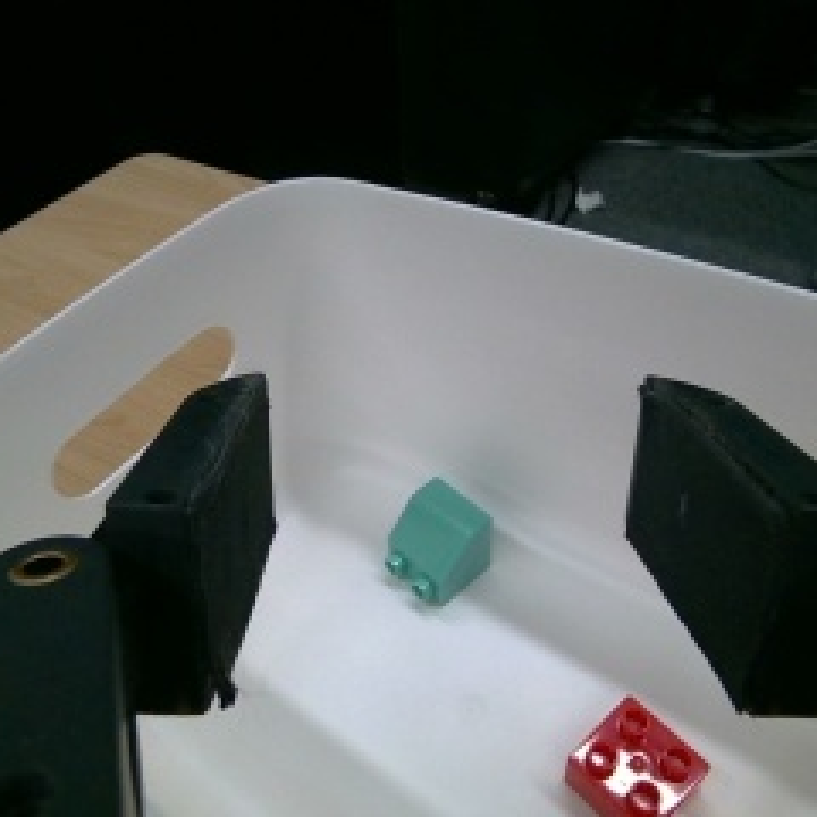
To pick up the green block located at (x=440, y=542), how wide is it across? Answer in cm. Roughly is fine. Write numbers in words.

Four centimetres

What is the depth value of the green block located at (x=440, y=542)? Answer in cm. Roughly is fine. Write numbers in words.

Twenty-nine centimetres

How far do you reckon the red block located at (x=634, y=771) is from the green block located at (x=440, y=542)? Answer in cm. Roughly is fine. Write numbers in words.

Ten centimetres

